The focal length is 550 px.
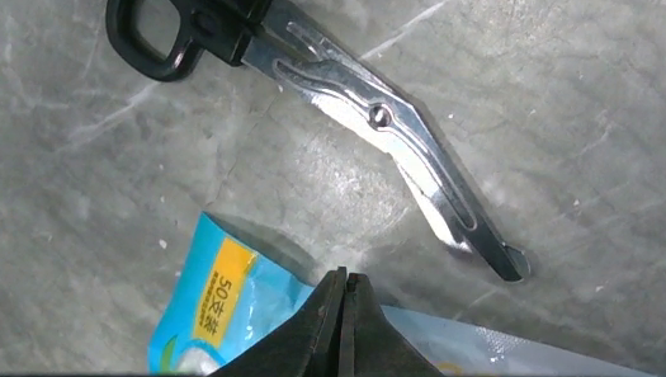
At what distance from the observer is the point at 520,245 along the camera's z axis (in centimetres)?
14.1

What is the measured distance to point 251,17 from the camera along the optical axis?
0.509 ft

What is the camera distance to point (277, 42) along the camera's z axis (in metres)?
0.16

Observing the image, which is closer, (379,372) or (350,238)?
(379,372)

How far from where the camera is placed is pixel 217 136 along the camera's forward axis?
6.72 inches

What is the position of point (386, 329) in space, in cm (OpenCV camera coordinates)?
(1.0, 2.6, 9.9)

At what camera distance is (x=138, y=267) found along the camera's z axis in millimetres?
193

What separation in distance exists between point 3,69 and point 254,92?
0.326 feet

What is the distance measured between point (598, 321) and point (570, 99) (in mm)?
57

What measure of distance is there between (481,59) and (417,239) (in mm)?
50

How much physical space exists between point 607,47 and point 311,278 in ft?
0.33

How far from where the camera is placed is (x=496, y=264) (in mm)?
142

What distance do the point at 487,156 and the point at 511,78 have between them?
0.067 feet

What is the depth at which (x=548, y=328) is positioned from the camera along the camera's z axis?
0.465 feet

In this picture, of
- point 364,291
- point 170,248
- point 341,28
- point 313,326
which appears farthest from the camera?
point 170,248

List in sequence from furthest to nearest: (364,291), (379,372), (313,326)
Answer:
(364,291)
(313,326)
(379,372)

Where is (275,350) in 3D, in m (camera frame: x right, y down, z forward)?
(-0.009, 0.027, 0.089)

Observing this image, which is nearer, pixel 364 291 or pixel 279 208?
pixel 364 291

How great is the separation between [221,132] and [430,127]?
64 mm

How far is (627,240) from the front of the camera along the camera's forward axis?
0.13 metres

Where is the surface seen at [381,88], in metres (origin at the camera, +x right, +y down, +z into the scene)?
(0.013, -0.027, 0.148)

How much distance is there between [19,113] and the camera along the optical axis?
20.0 cm

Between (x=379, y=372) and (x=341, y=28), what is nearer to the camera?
(x=379, y=372)
